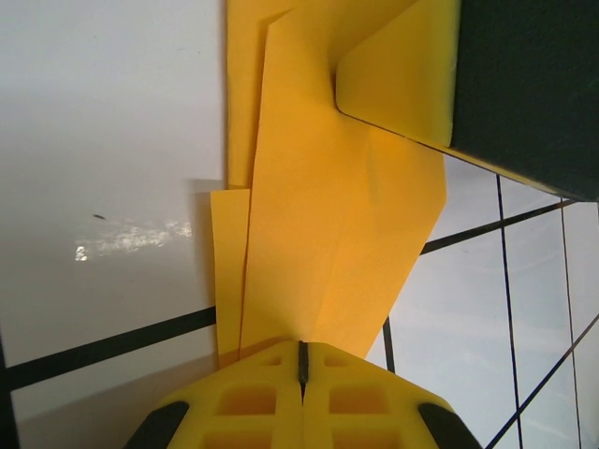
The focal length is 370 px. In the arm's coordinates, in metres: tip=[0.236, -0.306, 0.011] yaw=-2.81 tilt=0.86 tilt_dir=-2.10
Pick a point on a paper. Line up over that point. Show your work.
Paper: at (337, 234)
Spot straight below the gripper: (289, 356)
Error right in the image ≈ 0.016 m
Error up in the image ≈ 0.033 m
Image right, in the arm's axes = (cos(yaw), sin(yaw)) = (cos(-2.81), sin(-2.81)) = (-0.946, -0.326)
Image up, in the arm's axes = (-sin(yaw), cos(yaw)) = (0.326, -0.946)
Move = error right * image right + error up * image up = 0.016 * (-0.946, -0.326) + 0.033 * (0.326, -0.946) = (-0.004, -0.036) m
Target = tip + move = (0.236, -0.306) + (-0.004, -0.036) = (0.232, -0.342) m
Distance to move = sqrt((-0.004)^2 + (-0.036)^2) = 0.036 m
Lined up before moving (within 0.02 m)? 0.036 >= 0.02, so no
